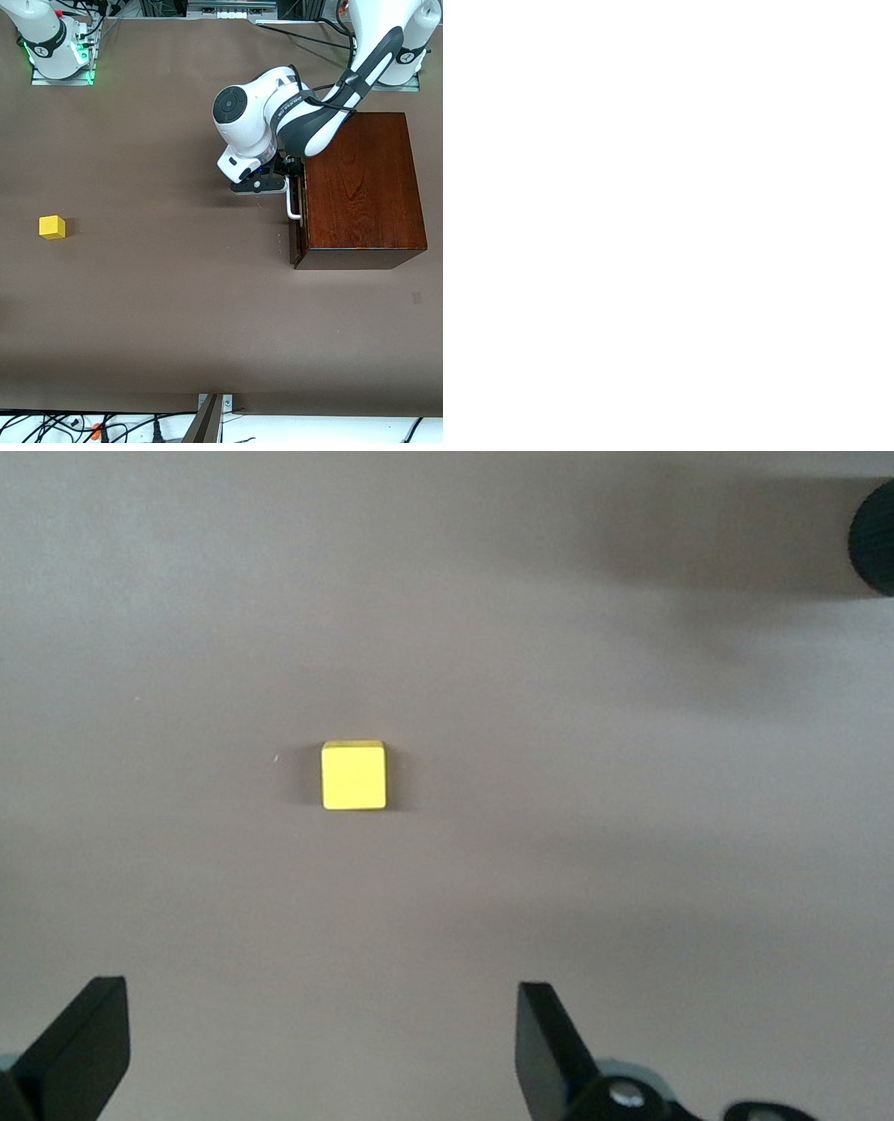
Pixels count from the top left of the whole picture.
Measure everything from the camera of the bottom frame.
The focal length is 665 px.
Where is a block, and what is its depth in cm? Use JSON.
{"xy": [351, 775], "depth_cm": 52.9}
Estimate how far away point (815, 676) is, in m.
0.558
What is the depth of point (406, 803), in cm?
58.1
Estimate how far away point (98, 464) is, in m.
0.542
